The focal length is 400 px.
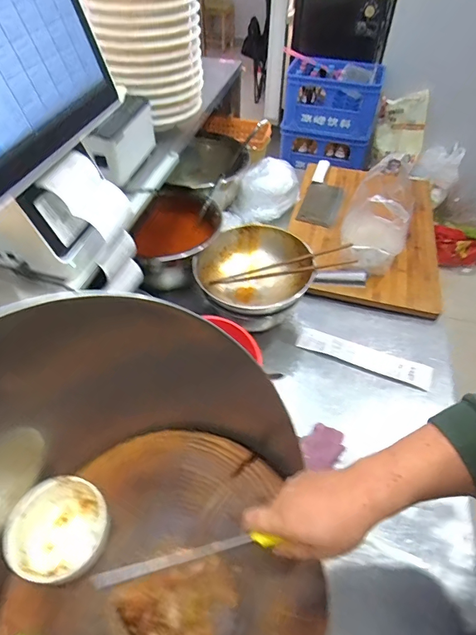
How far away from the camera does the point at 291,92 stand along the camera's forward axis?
1.668 m

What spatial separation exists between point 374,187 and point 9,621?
0.936 meters

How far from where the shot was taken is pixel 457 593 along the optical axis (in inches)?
21.70

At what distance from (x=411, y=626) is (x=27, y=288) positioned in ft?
2.115

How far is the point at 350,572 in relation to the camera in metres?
0.571

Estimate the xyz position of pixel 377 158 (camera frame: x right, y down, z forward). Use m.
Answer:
(0.649, -0.743, 1.845)

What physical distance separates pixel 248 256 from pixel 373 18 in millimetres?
1343

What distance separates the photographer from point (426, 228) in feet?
3.419

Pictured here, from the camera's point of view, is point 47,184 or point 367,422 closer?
point 47,184

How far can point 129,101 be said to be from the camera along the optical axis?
684mm

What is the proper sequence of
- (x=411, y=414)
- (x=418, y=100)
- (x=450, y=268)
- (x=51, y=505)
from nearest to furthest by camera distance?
(x=51, y=505) < (x=411, y=414) < (x=418, y=100) < (x=450, y=268)

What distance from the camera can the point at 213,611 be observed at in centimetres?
46.8

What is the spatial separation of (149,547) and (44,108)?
52.2cm

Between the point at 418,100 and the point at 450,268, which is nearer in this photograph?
the point at 418,100

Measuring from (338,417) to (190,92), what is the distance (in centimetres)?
67.6

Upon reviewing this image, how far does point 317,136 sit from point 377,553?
1.642 m

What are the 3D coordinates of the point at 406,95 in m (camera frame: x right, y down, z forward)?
(0.722, -0.954, 1.688)

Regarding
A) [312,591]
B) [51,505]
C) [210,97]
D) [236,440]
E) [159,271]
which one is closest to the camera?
[312,591]

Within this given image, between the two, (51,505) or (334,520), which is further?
(51,505)

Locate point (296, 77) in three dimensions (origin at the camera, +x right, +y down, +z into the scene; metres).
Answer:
(0.249, -1.017, 1.662)

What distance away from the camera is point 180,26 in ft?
2.092

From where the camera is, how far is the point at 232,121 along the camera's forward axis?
117.8 centimetres

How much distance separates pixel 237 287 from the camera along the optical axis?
0.834 metres
